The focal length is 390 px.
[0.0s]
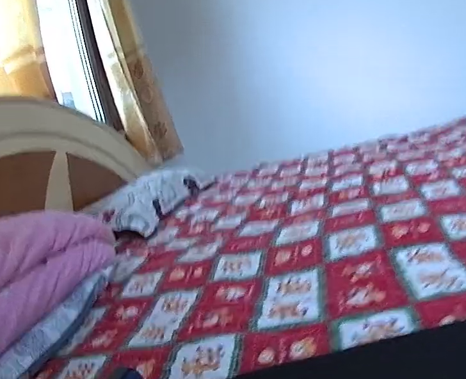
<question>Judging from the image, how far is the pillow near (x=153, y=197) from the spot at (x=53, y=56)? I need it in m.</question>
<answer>0.98</answer>
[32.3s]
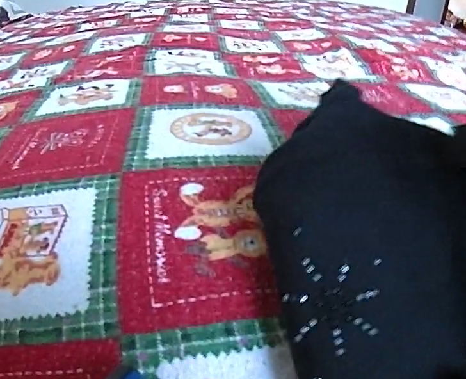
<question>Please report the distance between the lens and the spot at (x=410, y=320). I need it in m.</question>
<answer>0.11</answer>
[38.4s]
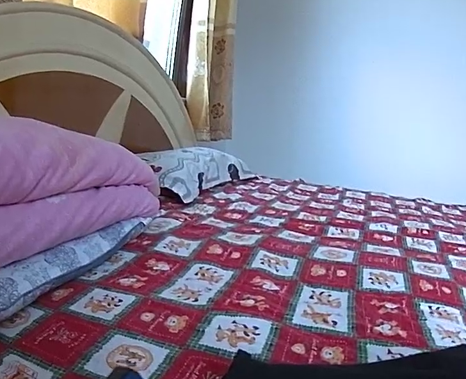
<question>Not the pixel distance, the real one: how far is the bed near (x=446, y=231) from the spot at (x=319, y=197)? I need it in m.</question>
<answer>0.47</answer>
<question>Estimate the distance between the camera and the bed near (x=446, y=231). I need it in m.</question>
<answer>0.97</answer>
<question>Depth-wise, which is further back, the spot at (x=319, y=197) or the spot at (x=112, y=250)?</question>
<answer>spot at (x=319, y=197)</answer>
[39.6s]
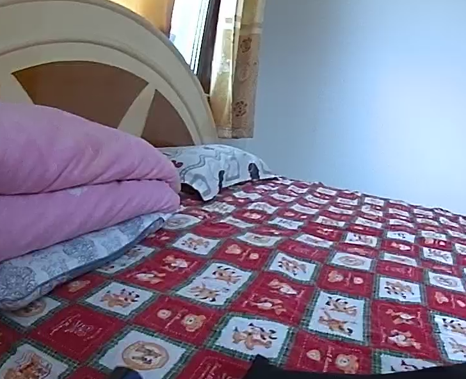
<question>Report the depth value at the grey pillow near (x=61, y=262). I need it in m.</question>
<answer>0.51</answer>
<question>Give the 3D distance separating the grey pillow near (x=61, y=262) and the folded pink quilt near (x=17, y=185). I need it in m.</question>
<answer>0.13</answer>
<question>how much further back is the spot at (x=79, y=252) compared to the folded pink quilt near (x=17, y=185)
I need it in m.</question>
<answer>0.10</answer>
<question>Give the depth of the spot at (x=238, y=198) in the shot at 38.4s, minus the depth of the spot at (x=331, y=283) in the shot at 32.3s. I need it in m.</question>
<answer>1.04</answer>
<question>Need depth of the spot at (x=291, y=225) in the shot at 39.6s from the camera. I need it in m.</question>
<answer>0.94</answer>
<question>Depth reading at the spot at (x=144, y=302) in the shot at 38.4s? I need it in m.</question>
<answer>0.51</answer>
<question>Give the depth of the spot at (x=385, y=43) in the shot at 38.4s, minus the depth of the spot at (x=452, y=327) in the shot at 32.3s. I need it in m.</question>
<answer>2.09</answer>
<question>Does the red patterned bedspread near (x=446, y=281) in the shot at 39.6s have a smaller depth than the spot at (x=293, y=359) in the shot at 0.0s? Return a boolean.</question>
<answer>False</answer>
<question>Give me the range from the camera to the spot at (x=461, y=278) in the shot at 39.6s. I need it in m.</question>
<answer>0.70</answer>
